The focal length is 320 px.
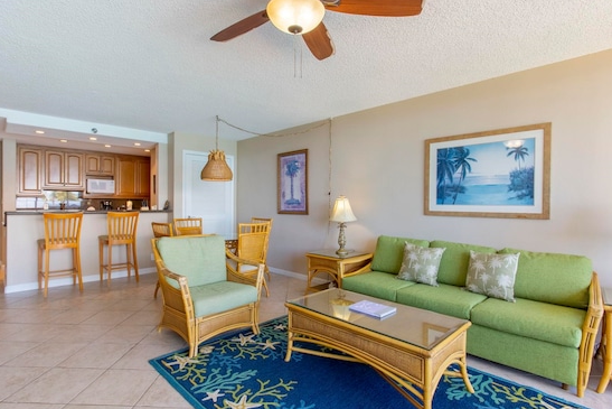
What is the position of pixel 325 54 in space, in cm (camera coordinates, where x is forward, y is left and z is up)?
(213, -12, 100)

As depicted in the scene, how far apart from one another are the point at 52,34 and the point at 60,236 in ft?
9.55

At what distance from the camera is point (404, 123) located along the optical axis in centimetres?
380

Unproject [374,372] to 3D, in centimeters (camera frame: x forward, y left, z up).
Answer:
(229, -48, -119)

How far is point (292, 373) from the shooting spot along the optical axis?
2.25m

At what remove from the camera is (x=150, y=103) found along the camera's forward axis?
3.79m

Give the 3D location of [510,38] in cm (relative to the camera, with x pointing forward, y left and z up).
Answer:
(240, -150, 122)

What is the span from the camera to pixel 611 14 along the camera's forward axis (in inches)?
82.9

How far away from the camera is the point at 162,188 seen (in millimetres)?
5530

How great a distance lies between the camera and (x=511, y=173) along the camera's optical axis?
3.07 meters

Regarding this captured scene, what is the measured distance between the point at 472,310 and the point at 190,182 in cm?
463

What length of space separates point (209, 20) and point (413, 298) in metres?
2.63

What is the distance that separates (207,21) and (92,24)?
777mm

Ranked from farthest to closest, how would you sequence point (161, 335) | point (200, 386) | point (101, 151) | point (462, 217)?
point (101, 151) → point (462, 217) → point (161, 335) → point (200, 386)

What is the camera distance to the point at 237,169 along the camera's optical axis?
612 centimetres

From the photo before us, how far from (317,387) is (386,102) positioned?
124 inches

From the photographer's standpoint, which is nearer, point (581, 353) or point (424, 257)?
point (581, 353)

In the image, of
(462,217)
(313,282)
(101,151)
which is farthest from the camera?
(101,151)

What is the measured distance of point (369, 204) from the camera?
4.14 metres

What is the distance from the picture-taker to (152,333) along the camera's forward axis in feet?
9.46

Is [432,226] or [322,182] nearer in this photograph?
[432,226]

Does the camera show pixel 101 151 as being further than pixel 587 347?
Yes

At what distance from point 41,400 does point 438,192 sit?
3.71 meters
